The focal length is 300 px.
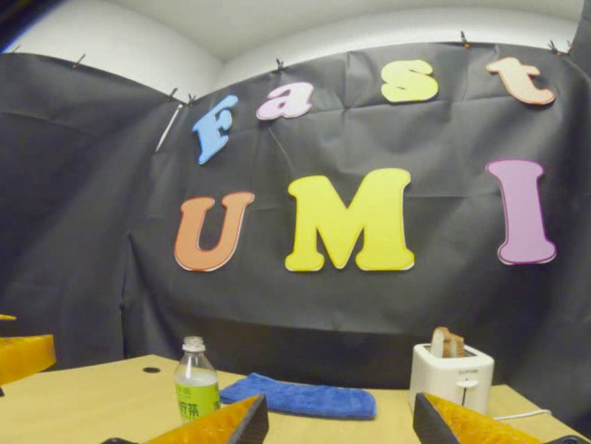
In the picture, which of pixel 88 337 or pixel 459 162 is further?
pixel 88 337

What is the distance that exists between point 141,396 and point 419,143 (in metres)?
1.10

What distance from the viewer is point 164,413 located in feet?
1.50

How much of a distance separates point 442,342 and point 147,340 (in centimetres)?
111.1

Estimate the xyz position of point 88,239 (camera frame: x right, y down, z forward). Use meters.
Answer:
(-0.948, 0.014, 1.120)

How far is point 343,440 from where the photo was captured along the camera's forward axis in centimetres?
37.8

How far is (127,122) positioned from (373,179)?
1.40 meters

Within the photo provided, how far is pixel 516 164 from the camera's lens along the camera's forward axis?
63.0 centimetres

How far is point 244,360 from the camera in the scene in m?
0.83

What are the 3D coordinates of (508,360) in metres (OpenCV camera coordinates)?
(0.534, 0.361, 0.528)

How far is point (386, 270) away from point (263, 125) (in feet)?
2.78

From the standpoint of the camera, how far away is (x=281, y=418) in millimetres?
486

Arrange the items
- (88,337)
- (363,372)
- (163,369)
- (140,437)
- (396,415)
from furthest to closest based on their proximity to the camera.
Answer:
(88,337)
(163,369)
(363,372)
(396,415)
(140,437)

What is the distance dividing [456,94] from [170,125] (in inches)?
58.48

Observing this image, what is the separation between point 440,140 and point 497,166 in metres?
0.20

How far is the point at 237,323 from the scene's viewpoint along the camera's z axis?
0.86 meters

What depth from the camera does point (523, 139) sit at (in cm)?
66.1

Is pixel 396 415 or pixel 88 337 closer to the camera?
pixel 396 415

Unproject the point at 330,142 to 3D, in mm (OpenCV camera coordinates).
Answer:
(108, -311, 975)

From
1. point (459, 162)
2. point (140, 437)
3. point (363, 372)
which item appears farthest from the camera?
point (459, 162)

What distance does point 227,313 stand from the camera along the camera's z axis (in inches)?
35.21

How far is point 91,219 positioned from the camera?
3.786 ft
